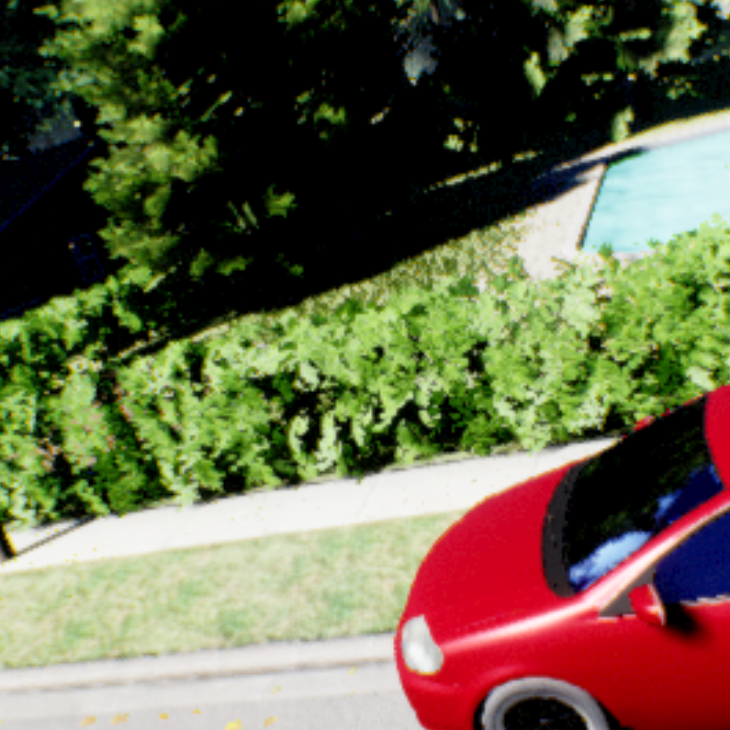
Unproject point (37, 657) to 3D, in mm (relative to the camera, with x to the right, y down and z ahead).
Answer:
(-2899, 2645, 7977)

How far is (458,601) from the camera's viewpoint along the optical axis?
199 inches

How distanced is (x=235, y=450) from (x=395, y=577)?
3274mm

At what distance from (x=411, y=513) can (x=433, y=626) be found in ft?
11.4

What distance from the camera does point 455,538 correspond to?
229 inches

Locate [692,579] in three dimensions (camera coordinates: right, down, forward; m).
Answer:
(1.66, 1.09, 4.26)

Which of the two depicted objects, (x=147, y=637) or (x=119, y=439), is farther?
(x=119, y=439)

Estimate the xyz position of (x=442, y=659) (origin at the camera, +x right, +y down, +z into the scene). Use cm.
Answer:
(45, 168, 487)

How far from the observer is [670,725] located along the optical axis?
4.51 m

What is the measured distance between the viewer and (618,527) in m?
4.70

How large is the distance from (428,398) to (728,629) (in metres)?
5.29

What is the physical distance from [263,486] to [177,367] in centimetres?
169

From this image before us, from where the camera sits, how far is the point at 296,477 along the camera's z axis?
10.4 m

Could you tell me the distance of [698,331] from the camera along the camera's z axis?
321 inches

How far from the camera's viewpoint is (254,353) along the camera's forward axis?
9838 mm

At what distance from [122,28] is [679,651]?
2012cm

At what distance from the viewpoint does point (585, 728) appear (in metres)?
4.84

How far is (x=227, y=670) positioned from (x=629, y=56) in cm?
3483

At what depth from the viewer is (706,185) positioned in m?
33.1
